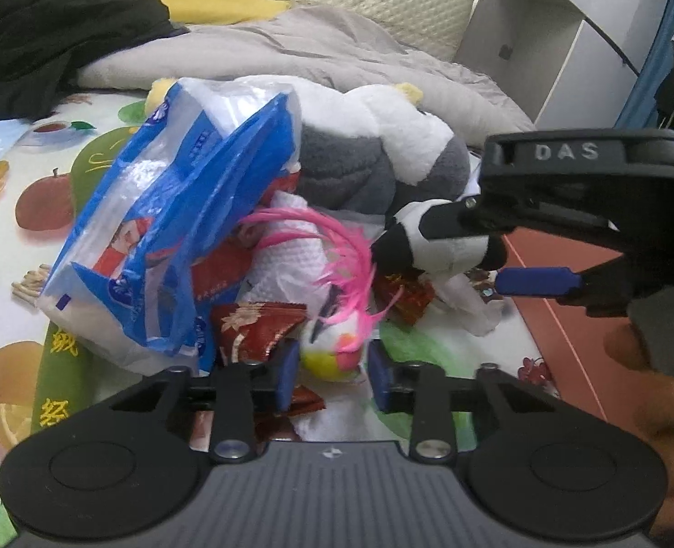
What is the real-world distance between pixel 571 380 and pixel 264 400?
0.25 metres

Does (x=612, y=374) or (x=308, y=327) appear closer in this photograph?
(x=308, y=327)

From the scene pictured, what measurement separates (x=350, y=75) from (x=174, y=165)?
1.409 ft

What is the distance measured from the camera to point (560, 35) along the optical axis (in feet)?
4.11

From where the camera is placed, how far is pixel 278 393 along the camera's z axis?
9.6 cm

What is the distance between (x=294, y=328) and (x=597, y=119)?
96.39 inches

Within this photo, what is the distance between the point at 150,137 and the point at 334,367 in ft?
0.46

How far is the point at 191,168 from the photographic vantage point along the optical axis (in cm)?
14.0

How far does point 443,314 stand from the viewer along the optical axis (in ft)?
0.86

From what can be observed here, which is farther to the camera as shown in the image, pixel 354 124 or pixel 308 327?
pixel 354 124

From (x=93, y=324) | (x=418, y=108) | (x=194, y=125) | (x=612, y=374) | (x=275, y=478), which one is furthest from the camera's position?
(x=418, y=108)

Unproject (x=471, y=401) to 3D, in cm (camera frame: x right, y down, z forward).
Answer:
(4.1, 3.9, 9.3)

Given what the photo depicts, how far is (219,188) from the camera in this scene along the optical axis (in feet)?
0.41

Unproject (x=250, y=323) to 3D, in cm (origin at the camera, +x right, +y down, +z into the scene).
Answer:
(-4.3, 2.4, 16.5)

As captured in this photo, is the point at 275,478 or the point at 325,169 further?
the point at 325,169

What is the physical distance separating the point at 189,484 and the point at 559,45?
2.21m

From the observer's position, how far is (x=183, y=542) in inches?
1.37

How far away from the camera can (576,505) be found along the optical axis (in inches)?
1.44

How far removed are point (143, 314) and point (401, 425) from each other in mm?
147

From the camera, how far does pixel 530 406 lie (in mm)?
76

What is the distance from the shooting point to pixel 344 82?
1.502 feet

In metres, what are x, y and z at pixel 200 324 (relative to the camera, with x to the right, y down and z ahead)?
(-0.068, 0.025, 0.160)

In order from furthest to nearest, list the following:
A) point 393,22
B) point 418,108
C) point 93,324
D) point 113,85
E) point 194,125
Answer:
point 393,22, point 113,85, point 418,108, point 194,125, point 93,324
